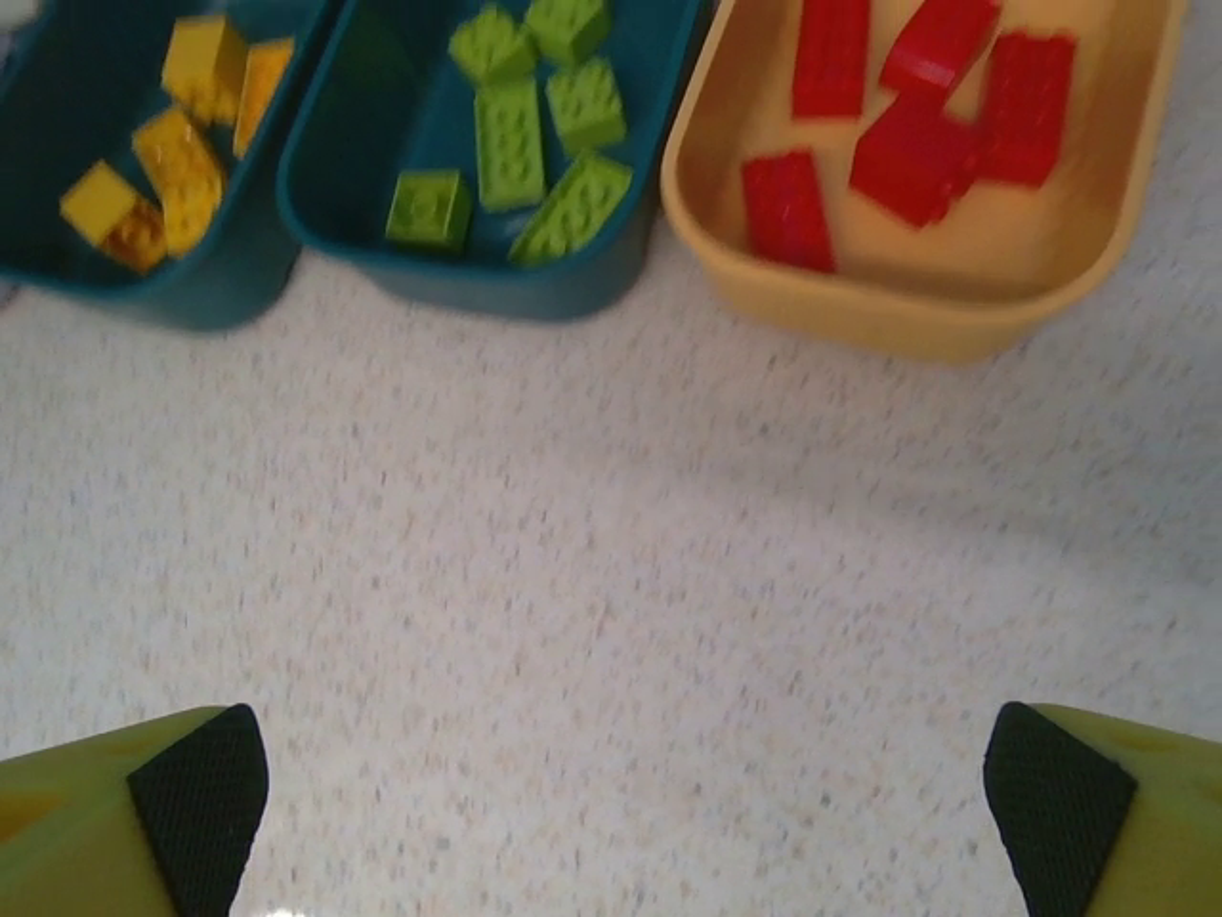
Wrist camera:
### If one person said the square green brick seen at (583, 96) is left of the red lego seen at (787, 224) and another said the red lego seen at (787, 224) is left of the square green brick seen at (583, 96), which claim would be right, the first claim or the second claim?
The first claim

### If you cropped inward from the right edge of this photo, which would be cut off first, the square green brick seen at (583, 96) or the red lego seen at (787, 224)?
The red lego

